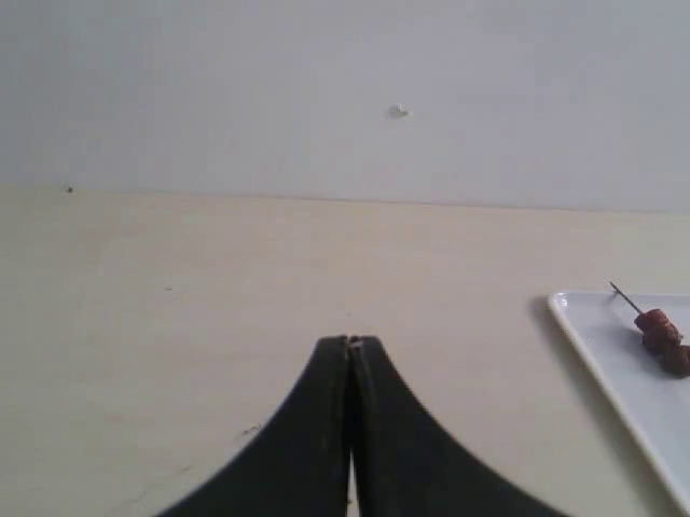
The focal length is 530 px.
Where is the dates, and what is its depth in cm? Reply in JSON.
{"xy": [664, 339], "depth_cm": 47.2}
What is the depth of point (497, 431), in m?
0.392
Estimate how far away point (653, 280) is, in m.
0.595
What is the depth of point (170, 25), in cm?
56.6
